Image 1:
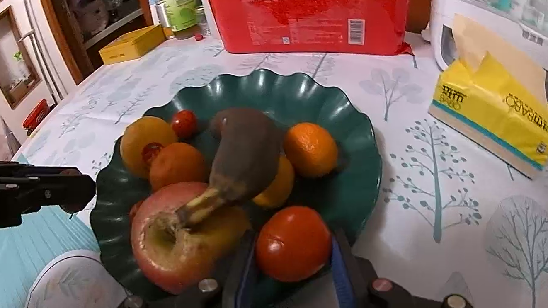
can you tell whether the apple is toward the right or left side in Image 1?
left
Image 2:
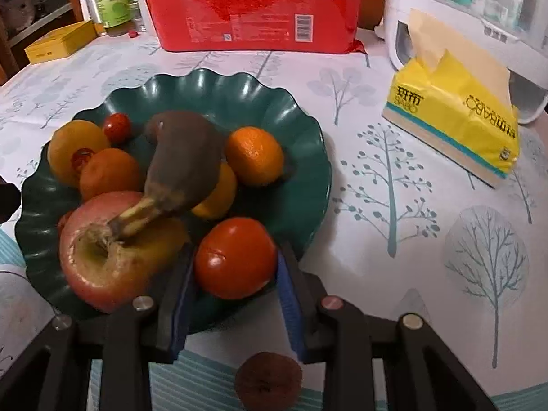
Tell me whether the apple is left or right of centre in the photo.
left
